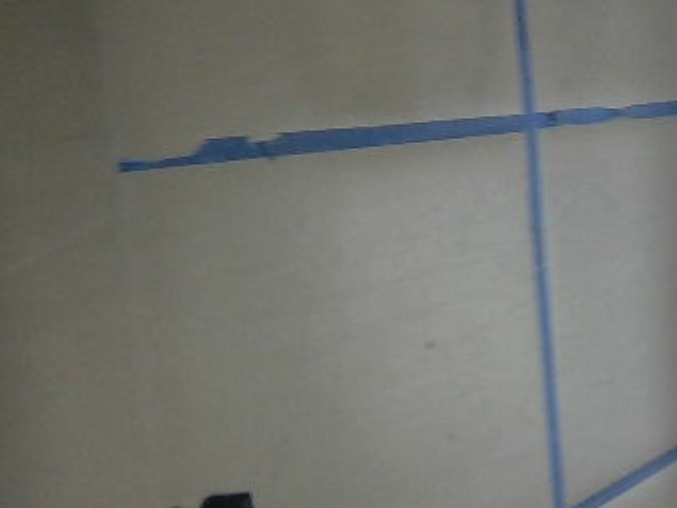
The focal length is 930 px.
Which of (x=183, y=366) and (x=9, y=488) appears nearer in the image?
(x=9, y=488)

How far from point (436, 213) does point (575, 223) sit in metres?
0.121

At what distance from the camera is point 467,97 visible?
0.490m

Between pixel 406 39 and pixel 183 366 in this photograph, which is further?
pixel 406 39

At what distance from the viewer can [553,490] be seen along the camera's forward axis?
562mm

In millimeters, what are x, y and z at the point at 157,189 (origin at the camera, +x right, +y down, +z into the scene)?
(-71, -26, 380)

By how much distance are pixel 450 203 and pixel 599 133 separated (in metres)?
0.141

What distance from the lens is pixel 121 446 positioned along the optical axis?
380 mm

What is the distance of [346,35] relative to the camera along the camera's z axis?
0.435m

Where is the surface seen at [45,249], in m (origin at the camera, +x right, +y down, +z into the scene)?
(-0.106, -0.002, 0.354)

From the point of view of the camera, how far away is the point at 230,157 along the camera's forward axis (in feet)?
1.312

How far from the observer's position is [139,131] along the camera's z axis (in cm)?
37.4

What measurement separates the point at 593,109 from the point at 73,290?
0.340 m

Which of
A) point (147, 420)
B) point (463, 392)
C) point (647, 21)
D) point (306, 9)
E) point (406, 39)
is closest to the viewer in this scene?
point (147, 420)

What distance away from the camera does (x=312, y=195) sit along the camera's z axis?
16.91 inches

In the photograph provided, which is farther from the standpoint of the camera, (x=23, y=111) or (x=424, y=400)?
(x=424, y=400)

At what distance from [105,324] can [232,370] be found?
6.2cm

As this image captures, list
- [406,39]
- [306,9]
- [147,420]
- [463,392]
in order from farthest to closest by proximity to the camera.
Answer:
[463,392] > [406,39] > [306,9] > [147,420]

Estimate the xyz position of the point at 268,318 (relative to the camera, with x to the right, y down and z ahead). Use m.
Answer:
(-0.030, 0.028, 0.419)

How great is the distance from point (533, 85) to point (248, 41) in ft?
0.637

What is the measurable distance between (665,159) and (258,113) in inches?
13.23

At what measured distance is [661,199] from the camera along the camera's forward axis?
2.039 feet

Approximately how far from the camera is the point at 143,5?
1.212 feet
